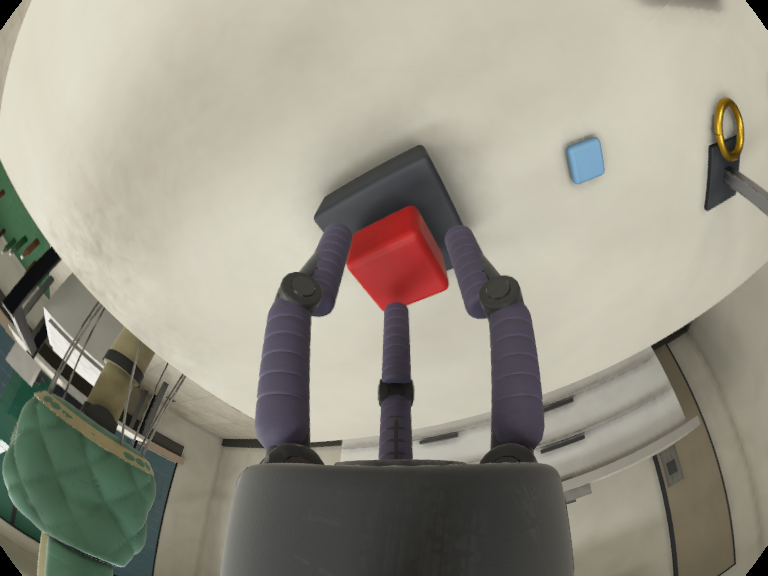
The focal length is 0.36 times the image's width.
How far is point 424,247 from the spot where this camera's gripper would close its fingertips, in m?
0.03

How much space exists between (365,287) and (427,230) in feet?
0.17

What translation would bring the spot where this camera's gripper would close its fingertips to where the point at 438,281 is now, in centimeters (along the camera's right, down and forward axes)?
(2.5, 0.1, 3.1)

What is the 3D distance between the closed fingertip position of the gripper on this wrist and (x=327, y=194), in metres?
0.12

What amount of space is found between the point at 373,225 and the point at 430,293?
5.5 centimetres

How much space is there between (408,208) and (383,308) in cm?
6.4

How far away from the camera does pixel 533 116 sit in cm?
16.1

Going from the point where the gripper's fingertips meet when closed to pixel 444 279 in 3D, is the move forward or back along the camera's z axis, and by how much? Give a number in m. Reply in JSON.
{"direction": "forward", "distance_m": 0.032}

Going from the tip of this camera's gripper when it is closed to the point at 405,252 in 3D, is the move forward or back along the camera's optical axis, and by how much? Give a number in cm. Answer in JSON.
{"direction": "forward", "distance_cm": 1.8}

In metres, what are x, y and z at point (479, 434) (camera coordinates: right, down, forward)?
(0.534, 0.819, 1.348)

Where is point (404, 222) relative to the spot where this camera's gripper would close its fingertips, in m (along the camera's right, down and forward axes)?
(0.005, -0.032, 0.023)

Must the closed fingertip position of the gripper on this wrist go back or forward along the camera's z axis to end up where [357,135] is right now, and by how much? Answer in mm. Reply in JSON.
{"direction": "forward", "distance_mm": 52}

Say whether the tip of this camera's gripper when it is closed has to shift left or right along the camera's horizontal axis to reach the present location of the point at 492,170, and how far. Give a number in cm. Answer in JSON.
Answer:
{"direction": "right", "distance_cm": 7.8}

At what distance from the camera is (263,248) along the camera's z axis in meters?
0.25

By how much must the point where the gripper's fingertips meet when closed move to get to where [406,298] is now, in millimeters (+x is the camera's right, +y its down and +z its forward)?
(7, 11, 40)

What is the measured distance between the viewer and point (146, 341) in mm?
384

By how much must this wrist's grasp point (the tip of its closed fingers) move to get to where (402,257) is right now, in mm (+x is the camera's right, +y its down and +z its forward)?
(3, -12, 21)

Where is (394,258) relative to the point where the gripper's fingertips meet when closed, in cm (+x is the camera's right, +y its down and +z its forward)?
(-0.1, -1.1, 2.1)

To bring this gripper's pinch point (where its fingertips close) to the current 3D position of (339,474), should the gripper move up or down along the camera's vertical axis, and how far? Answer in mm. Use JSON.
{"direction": "down", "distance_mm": 31}

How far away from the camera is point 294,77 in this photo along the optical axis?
150 millimetres
